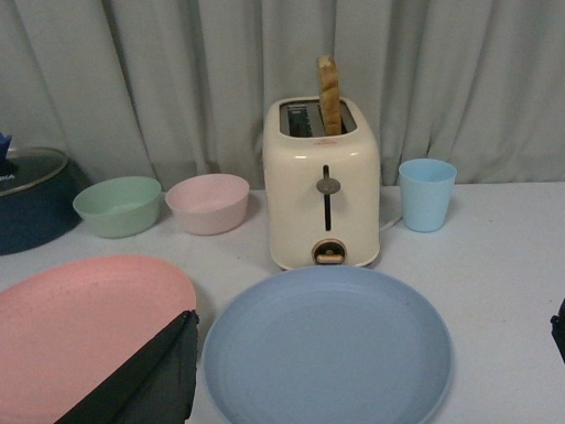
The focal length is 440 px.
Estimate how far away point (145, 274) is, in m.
0.518
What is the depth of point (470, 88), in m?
0.629
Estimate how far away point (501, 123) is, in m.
0.670
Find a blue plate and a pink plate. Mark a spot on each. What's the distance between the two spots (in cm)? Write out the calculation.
Blue plate: at (328, 358), depth ≈ 41.3 cm
Pink plate: at (56, 333), depth ≈ 45.2 cm
Offset in the image plane ≈ 28.2 cm
Depth offset = 45.2 - 41.3 = 3.9 cm
Distance = sqrt(offset in the image plane^2 + depth offset^2) = sqrt(28.2^2 + 3.9^2) = 28.5 cm
